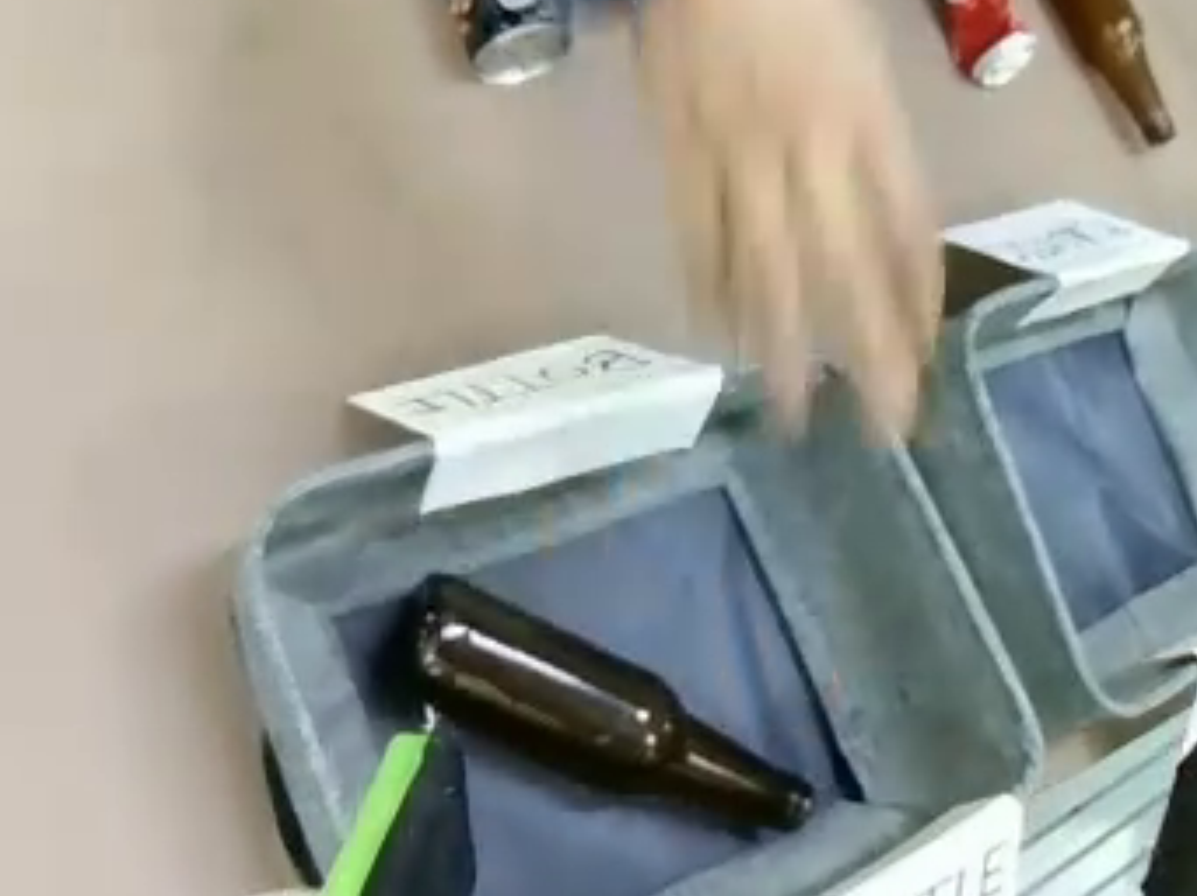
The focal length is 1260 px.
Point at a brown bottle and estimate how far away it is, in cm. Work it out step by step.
Location: (505, 673)
Opposite edges: (578, 779), (634, 666)
Size in pixels = √((634 - 578)² + (779 - 666)²) = 126 px
Actual size ≈ 5.2 cm
Distance from the camera = focal length × actual size / size in pixels = 1260 × 5.2 / 126 = 52.0 cm
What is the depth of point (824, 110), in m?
0.408
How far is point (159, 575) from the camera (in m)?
0.479
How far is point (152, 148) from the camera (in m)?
0.540
